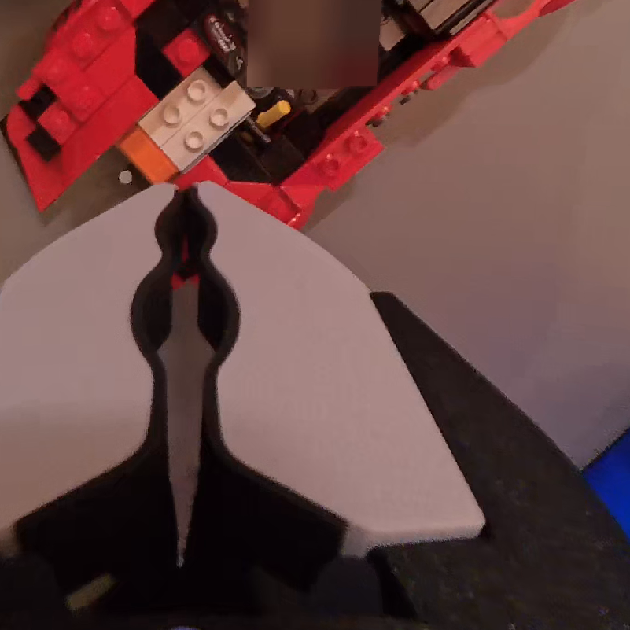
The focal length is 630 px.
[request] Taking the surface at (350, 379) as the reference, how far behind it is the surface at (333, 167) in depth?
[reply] 6.1 centimetres
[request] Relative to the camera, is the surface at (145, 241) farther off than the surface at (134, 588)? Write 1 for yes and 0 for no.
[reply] 0
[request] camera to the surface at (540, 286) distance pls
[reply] 19.3 centimetres
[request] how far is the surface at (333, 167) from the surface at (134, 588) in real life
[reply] 14.9 centimetres
